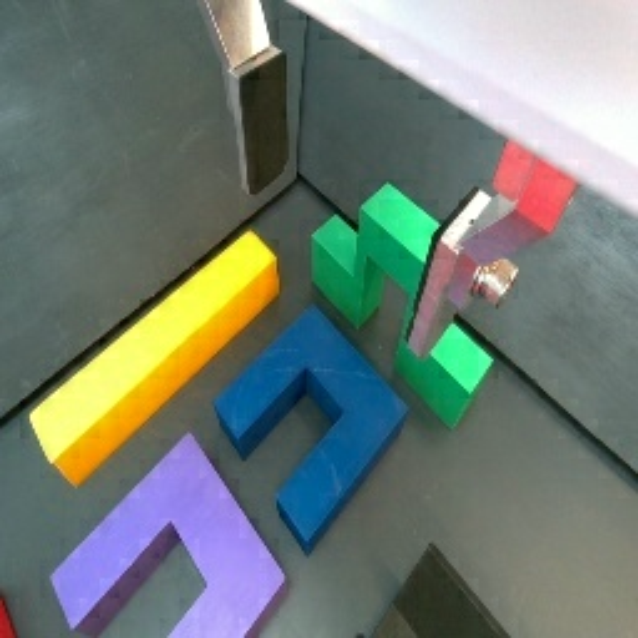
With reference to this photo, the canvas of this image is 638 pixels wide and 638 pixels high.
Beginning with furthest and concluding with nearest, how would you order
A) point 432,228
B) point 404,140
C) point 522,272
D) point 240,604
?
1. point 404,140
2. point 522,272
3. point 432,228
4. point 240,604

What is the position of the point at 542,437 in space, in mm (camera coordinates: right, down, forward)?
(178, 67, 299)

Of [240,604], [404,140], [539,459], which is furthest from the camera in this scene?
[404,140]

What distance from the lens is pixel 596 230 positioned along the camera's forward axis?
29.1 centimetres

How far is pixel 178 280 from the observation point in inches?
14.93

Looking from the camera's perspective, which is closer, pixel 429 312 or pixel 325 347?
pixel 429 312

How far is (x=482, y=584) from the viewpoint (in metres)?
0.253

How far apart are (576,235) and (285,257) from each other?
0.808 ft

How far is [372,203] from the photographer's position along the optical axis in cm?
27.2

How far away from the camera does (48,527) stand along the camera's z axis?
0.270 metres

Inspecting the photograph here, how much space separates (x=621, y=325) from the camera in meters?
0.284

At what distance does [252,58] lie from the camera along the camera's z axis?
0.128 meters

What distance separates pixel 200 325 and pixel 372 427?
0.143 metres

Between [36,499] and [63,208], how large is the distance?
0.169m

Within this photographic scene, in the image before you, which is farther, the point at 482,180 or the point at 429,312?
the point at 482,180

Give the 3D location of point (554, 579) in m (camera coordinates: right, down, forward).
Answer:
(0.160, 0.127, 0.254)

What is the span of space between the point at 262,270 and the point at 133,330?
10.8 cm

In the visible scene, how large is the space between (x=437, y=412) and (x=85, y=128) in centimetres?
33.3

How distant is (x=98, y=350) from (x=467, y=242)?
32.4cm

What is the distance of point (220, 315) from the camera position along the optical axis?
1.035 ft

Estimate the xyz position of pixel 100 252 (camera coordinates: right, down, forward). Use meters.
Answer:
(-0.180, -0.044, 0.331)

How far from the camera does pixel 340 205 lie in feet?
1.346
